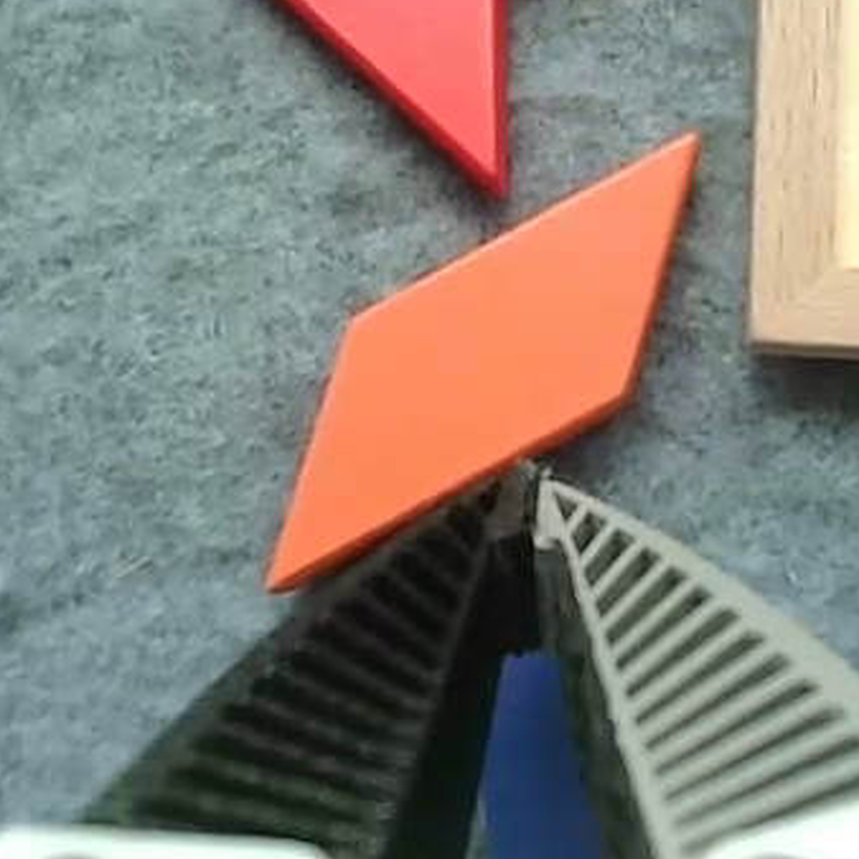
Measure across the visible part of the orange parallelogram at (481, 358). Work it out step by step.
Physical span ≈ 2.6 cm
Endpoints: (434, 273), (533, 453)
Apparent span = √((533 − 434)² + (453 − 273)²) = 205 px
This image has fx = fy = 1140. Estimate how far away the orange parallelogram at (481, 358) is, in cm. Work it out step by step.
Distance = focal length × physical span / apparent span = 1140 × 2.6 / 205 = 14.5 cm
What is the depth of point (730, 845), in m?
0.07
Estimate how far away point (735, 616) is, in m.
0.10
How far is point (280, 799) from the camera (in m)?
0.08
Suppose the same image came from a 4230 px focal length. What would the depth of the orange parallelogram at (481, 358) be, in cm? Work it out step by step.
Distance = focal length × physical span / apparent span = 4230 × 2.6 / 205 = 53.6 cm
